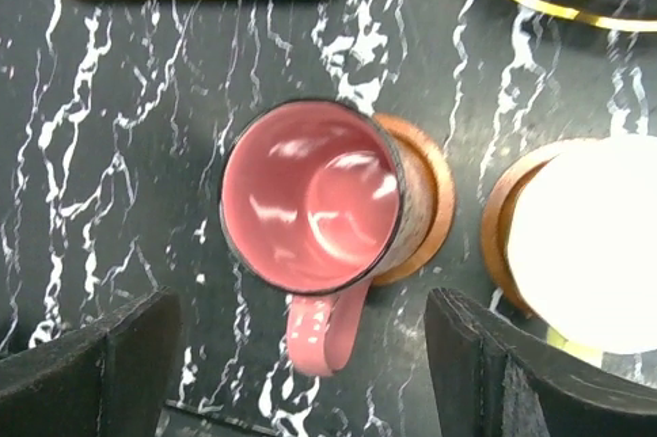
Only counting the approach direction, the brown saucer at pixel column 406, row 133 is forward of the fingertip plane by 178 millimetres.
Measured left/right from the fingertips, the brown saucer at pixel column 406, row 133 sits 58 millimetres right.
